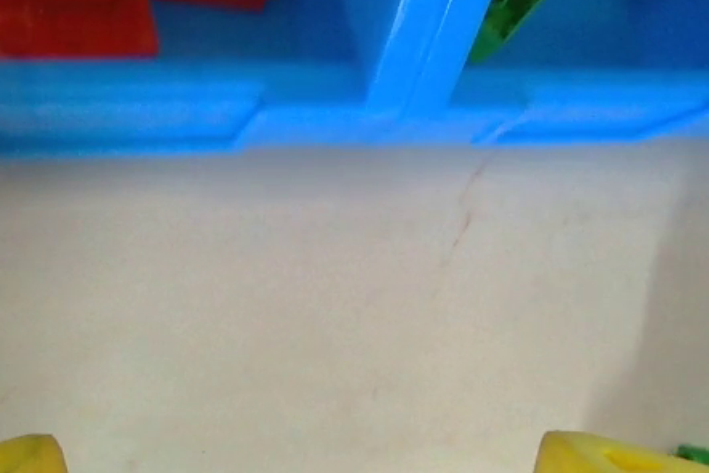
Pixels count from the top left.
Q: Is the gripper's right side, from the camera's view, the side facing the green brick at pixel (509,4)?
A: Yes.
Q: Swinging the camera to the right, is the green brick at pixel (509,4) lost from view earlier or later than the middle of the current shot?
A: Later.
